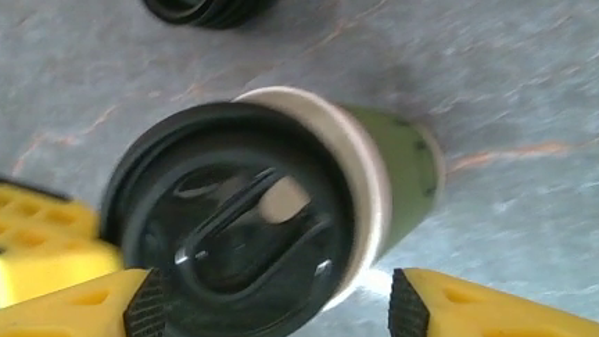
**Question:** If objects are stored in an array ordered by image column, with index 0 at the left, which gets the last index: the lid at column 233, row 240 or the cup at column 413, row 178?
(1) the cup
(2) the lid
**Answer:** (1) the cup

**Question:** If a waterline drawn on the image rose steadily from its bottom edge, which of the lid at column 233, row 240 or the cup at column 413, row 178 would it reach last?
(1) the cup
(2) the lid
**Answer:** (1) the cup

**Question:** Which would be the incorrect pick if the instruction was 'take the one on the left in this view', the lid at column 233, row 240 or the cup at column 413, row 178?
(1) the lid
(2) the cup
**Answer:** (2) the cup

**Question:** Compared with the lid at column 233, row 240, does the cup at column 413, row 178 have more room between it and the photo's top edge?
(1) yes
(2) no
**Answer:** (2) no

